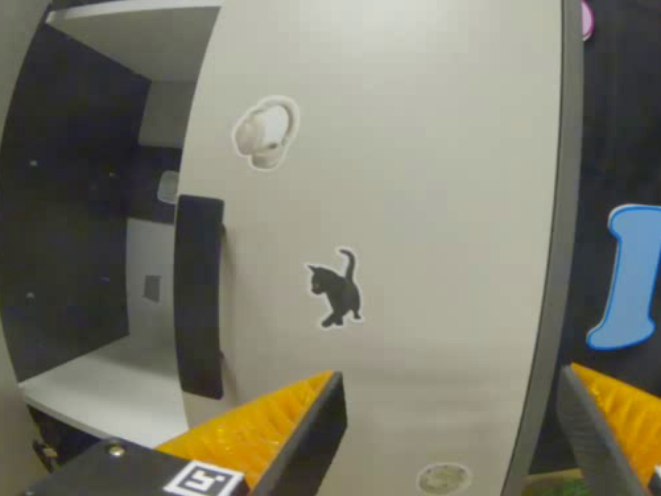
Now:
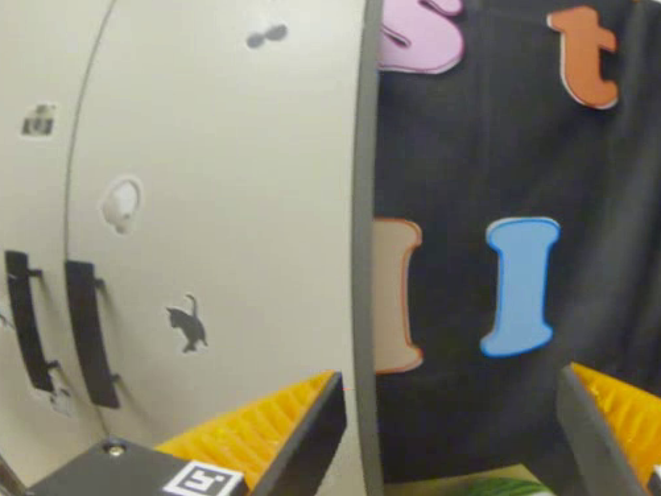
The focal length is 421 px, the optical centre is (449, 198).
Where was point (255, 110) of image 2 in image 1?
[449, 39]
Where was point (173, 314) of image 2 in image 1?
[318, 274]
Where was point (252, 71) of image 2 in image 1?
out of view
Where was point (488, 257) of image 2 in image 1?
[608, 244]
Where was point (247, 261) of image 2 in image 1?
[429, 213]
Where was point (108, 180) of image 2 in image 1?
[250, 101]
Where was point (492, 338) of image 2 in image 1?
[599, 329]
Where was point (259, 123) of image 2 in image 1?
[454, 54]
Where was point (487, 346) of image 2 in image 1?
[593, 337]
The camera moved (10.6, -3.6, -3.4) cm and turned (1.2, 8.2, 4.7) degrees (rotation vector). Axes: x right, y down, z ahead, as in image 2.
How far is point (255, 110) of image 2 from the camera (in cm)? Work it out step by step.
In image 1: (449, 39)
Lens distortion: too large to triangulate
Depth: about 30.6 cm
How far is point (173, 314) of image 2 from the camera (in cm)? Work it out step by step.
In image 1: (318, 274)
Lens distortion: too large to triangulate
Depth: about 26.9 cm
